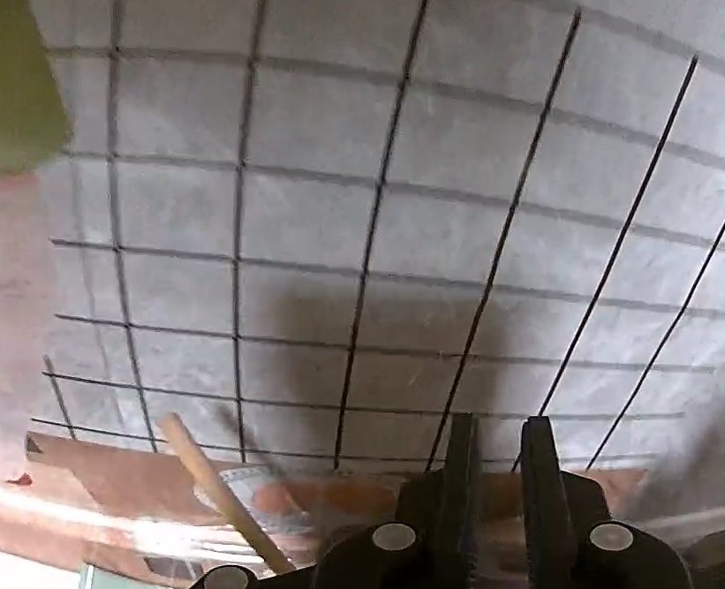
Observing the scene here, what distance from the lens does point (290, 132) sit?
0.467 ft

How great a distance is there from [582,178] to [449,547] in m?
0.117

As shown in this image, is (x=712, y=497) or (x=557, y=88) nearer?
(x=557, y=88)

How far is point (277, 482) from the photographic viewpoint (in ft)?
0.757

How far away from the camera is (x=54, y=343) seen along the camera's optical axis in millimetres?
184

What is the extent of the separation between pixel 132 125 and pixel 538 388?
0.170 m

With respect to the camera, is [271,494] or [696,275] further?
[271,494]

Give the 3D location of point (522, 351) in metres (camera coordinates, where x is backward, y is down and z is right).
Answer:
(-0.190, 0.021, 0.057)

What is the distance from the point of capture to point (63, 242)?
160 mm

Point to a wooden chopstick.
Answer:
(225, 502)

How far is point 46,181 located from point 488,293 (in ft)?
0.488

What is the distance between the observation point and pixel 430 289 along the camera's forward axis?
0.173m

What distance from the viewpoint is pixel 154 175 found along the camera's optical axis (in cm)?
14.8

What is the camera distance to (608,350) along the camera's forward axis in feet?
0.629

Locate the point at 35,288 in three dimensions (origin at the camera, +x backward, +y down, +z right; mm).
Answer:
(-169, -2, -119)

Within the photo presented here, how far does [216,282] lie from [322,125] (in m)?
0.061

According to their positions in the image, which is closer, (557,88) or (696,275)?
(557,88)

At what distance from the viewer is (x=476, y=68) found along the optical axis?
13.2 cm
